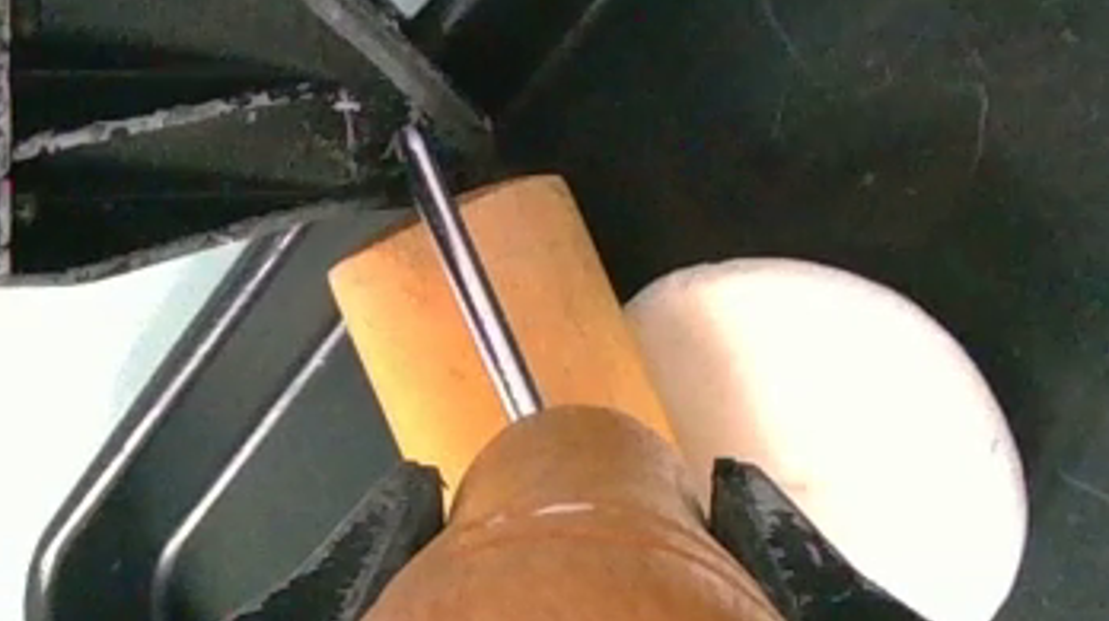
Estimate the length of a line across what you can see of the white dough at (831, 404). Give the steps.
Physical size ≈ 6.8 cm
Opposite edges: (651, 287), (1025, 529)
Size in the image = sqrt((1025 - 651)^2 + (529 - 287)^2) = 445 px
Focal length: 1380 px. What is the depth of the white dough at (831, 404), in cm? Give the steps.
Depth = focal length * physical size / size in the image = 1380 * 6.8 / 445 = 21.1 cm
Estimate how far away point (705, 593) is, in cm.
7.3
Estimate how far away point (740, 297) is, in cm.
21.3
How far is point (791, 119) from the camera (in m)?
0.22
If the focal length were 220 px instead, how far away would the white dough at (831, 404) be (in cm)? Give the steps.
Depth = focal length * physical size / size in the image = 220 * 6.8 / 445 = 3.4 cm
